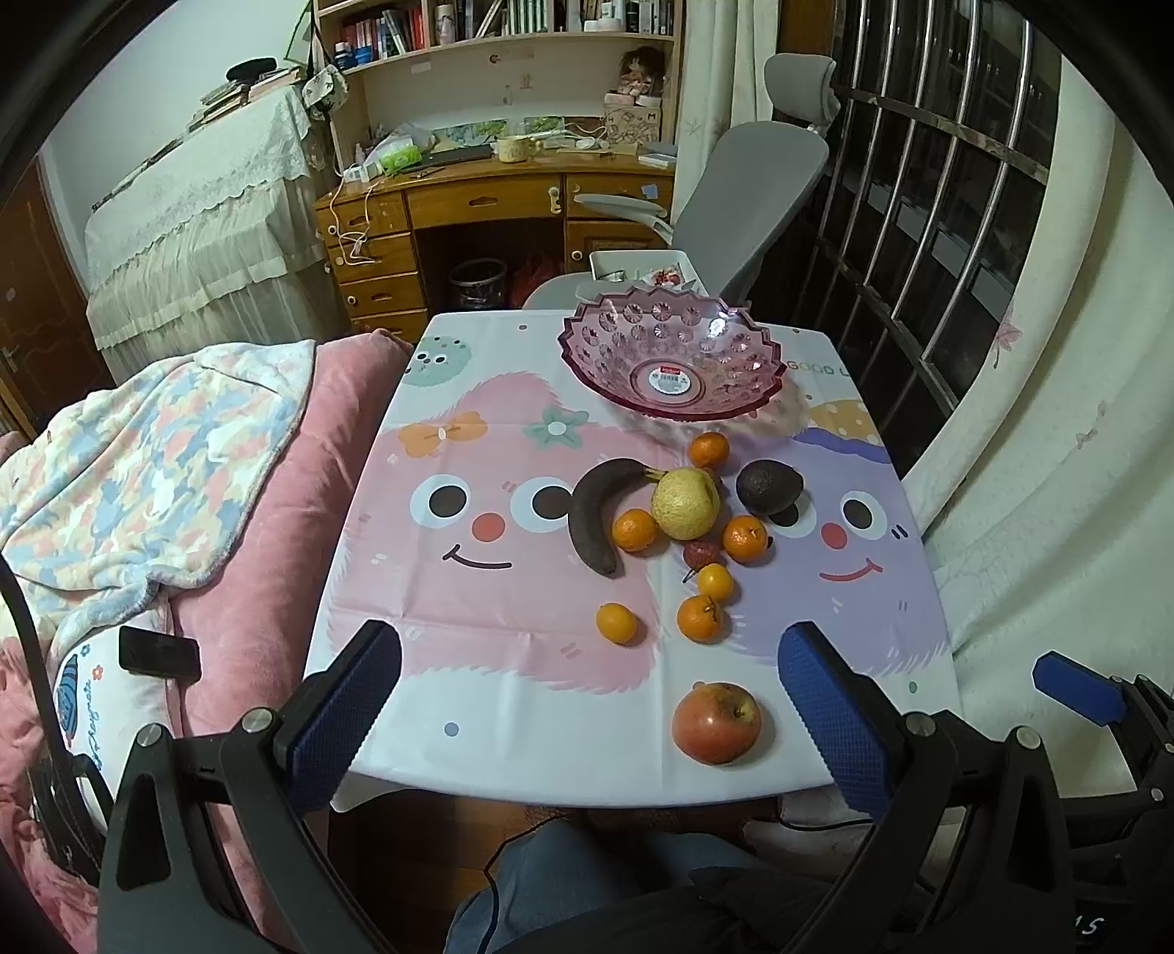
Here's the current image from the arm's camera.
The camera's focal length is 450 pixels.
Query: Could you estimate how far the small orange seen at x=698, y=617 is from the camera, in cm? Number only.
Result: 35.7
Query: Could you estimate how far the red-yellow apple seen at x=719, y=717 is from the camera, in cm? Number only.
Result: 28.9
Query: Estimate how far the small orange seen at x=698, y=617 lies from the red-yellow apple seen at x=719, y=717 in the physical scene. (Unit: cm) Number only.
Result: 9.1
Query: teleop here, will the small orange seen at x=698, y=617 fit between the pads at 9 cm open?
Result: Yep
